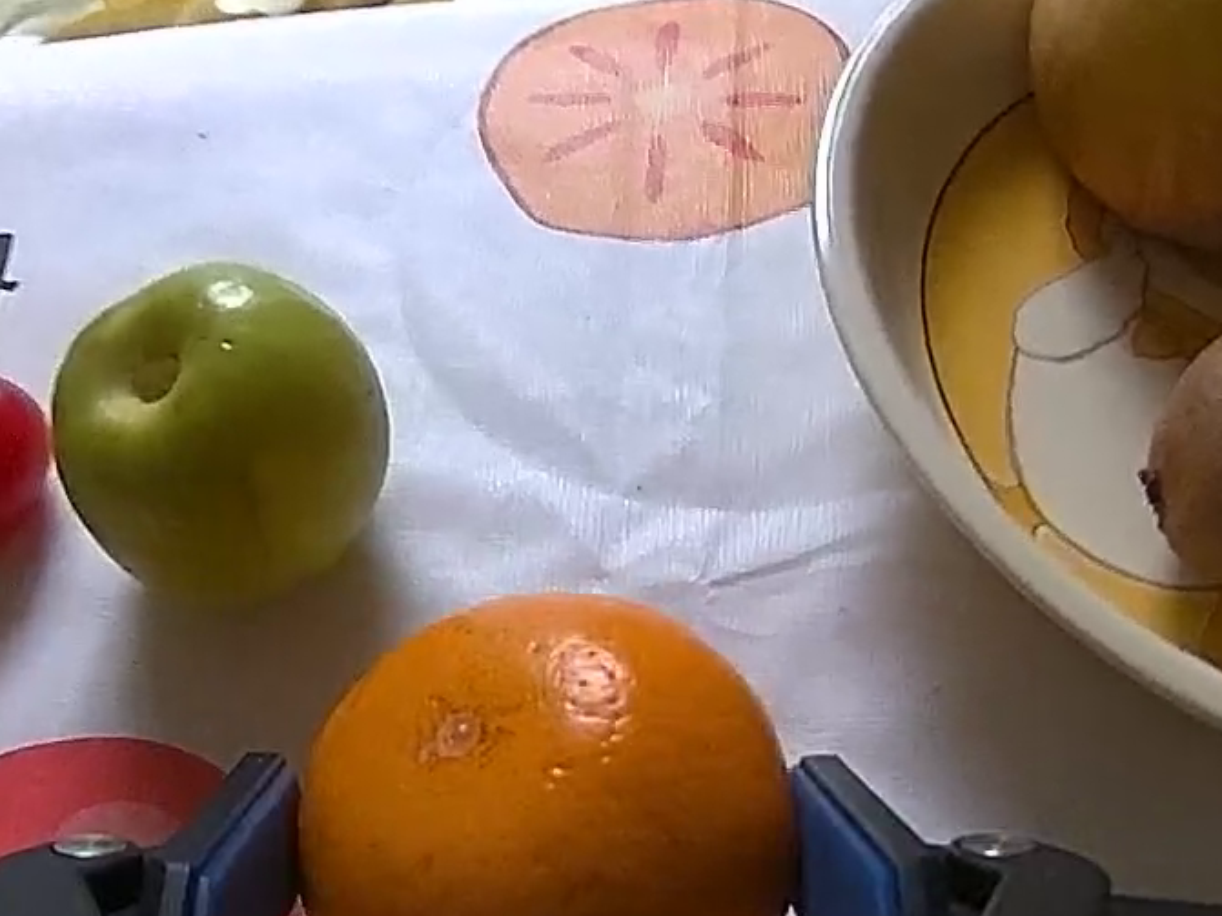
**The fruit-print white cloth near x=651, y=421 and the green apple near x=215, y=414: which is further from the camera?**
The fruit-print white cloth, by depth.

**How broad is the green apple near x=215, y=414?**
Best guess: 2.0 inches.

